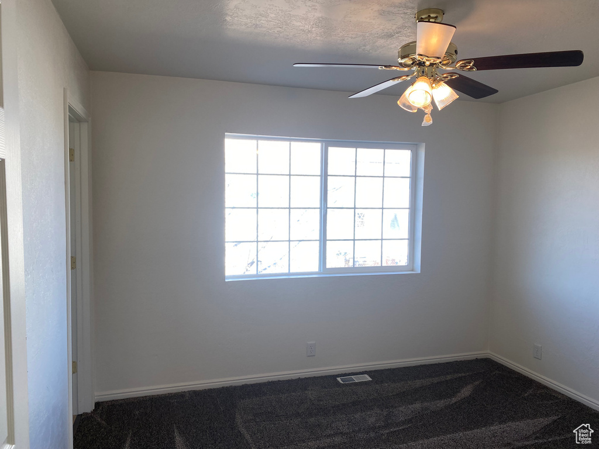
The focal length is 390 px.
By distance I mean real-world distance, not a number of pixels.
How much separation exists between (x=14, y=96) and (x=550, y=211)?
11.8 ft

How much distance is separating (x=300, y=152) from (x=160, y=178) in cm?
117

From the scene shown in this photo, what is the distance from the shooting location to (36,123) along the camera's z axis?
160 centimetres

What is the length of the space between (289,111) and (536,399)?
9.75ft

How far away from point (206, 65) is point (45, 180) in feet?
4.48

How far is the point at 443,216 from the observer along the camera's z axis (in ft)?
11.9

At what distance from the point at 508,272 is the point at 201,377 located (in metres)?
2.88

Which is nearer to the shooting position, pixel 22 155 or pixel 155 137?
pixel 22 155

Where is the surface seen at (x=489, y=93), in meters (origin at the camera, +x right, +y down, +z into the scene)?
(0.98, -0.68, 2.01)

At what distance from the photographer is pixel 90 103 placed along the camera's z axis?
2779 millimetres

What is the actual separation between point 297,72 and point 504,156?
85.3 inches

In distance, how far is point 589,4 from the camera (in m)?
1.77

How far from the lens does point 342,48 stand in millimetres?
2322

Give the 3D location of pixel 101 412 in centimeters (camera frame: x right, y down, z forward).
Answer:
(-139, 132, 273)

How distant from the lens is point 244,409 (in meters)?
2.79

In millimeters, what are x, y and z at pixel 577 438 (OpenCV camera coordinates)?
(1773, 1367, 2484)

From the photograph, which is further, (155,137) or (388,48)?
(155,137)

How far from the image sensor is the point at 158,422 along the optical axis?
2.62 meters

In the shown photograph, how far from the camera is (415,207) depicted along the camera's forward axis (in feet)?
11.9

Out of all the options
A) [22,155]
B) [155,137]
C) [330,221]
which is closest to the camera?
[22,155]

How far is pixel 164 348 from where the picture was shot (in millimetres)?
3035

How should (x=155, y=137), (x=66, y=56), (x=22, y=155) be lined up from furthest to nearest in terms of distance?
1. (x=155, y=137)
2. (x=66, y=56)
3. (x=22, y=155)

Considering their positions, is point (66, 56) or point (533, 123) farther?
point (533, 123)
